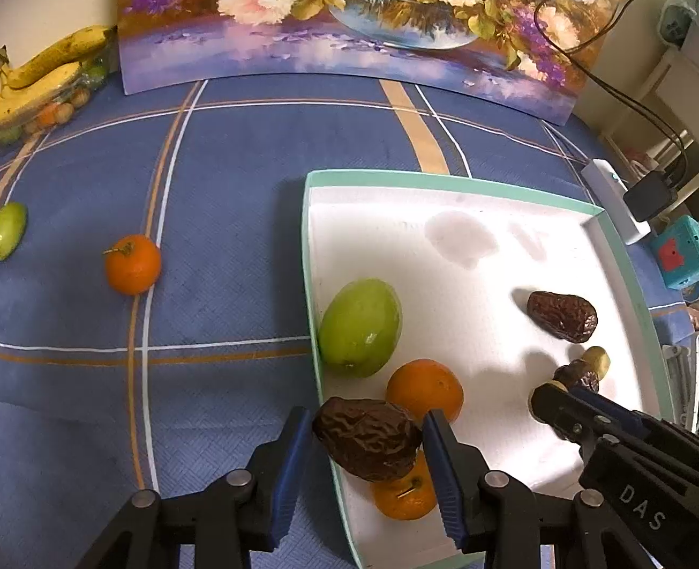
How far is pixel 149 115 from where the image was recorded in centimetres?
24.5

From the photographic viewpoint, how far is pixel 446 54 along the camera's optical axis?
0.304 metres

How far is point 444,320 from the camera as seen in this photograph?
195 mm

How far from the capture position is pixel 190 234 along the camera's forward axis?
19.3 cm

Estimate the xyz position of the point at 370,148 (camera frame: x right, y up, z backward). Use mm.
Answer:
(16, 110, -250)

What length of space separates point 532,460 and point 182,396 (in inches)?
8.36

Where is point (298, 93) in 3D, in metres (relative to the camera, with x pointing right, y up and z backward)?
(-0.051, 0.191, -0.283)

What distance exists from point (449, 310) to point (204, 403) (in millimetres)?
153

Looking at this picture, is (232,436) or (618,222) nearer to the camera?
(232,436)

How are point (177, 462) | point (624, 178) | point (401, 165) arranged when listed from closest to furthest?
1. point (177, 462)
2. point (401, 165)
3. point (624, 178)

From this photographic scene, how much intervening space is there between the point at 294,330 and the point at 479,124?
304 mm

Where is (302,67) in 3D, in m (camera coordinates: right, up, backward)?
(-0.053, 0.240, -0.301)

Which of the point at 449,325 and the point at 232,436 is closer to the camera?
the point at 232,436

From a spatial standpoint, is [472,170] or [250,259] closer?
[250,259]

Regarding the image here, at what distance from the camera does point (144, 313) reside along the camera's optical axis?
0.543 ft

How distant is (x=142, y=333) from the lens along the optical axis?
0.160 metres

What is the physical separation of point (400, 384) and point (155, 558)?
0.409 feet

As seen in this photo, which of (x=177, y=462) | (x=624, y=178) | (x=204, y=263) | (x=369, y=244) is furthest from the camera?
(x=624, y=178)

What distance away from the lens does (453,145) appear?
0.904 feet

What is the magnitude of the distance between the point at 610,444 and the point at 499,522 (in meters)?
0.058

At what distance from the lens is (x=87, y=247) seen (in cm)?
17.6

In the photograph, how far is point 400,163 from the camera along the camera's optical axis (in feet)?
0.806

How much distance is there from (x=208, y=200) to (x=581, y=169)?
17.24 inches
